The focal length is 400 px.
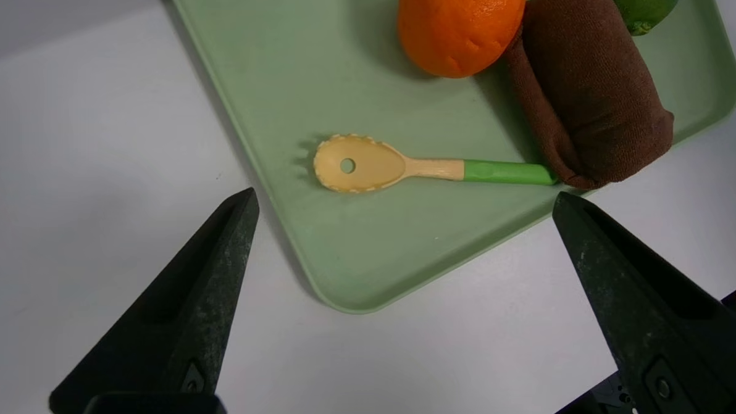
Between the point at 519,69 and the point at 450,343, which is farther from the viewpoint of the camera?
the point at 450,343

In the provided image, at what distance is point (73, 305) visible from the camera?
227 mm

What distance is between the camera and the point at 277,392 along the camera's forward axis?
0.818 feet

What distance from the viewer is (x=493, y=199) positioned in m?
0.283

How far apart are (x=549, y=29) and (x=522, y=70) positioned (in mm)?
27

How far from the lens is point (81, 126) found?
0.231 m

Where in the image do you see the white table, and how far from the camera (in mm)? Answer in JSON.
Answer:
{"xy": [91, 174], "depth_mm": 231}

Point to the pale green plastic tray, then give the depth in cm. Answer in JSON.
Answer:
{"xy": [349, 262], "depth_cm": 25.9}

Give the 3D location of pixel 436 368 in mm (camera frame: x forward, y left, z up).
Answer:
(272, -47, -112)

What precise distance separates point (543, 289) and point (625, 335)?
0.725 ft

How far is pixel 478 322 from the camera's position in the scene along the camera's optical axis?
0.280 meters

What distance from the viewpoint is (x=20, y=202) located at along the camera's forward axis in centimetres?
22.3

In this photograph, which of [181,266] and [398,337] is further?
[398,337]

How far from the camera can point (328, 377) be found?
0.841ft

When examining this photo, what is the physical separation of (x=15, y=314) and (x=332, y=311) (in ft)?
0.581

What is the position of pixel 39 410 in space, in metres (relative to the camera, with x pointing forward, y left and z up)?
(0.221, 0.184, -0.114)

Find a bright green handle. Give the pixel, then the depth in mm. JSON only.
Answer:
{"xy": [510, 172], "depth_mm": 271}

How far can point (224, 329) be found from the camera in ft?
0.315

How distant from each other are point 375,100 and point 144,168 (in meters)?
0.148
